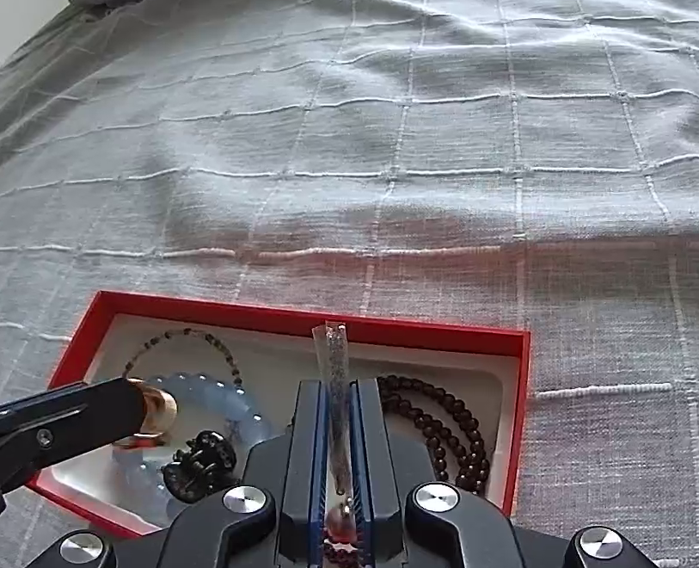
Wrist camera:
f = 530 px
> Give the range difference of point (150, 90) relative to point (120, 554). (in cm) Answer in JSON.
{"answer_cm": 38.9}
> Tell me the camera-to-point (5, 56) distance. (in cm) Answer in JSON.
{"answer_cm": 128.1}
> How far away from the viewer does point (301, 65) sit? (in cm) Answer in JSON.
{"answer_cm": 40.9}
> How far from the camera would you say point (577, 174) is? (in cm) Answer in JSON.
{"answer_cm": 26.4}
